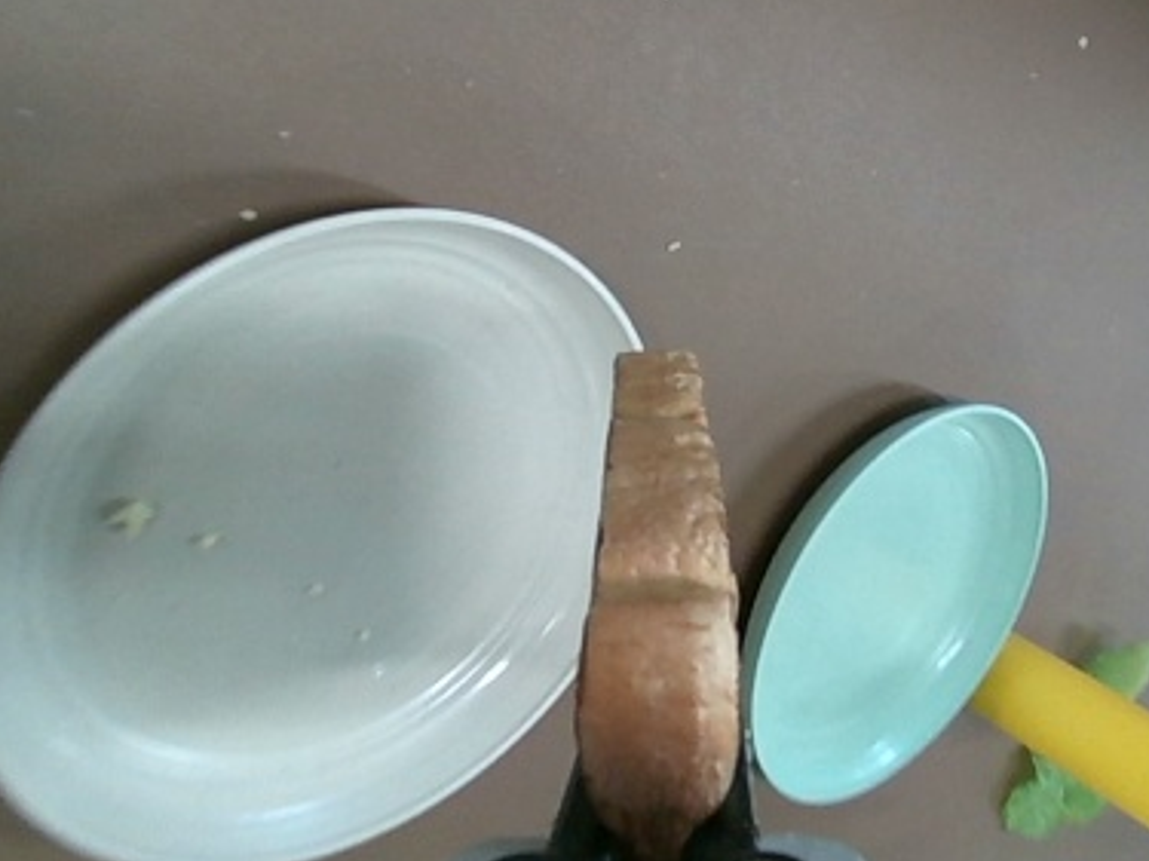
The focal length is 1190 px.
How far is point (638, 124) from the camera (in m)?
0.370
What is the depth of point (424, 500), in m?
0.354
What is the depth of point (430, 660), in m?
0.375
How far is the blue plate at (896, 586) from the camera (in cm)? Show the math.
Physical size ≈ 19.6 cm
Edges: (791, 797), (987, 405)
Apparent size = √((987 - 791)² + (797 - 405)²) = 438 px
Depth = focal length × physical size / apparent size = 1190 × 19.6 / 438 = 53.3 cm
